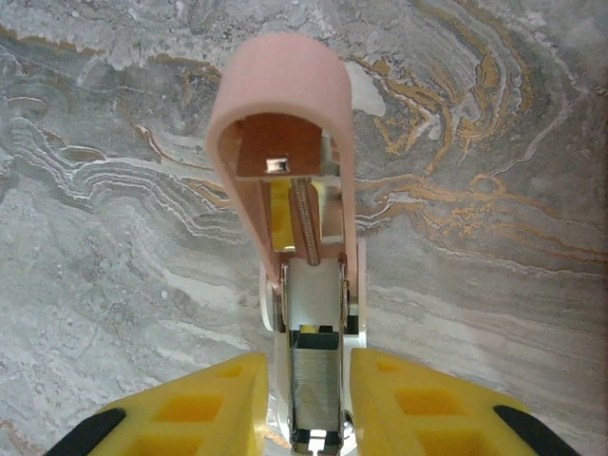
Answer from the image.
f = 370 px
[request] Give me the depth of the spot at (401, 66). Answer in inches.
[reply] 4.5 inches
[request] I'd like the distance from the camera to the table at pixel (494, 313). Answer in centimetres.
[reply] 11.0 centimetres
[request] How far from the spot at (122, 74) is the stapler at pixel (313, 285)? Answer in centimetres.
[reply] 9.9 centimetres
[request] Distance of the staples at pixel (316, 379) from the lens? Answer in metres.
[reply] 0.100 metres
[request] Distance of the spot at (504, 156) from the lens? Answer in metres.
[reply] 0.109 metres
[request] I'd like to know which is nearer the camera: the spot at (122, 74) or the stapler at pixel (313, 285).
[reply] the stapler at pixel (313, 285)
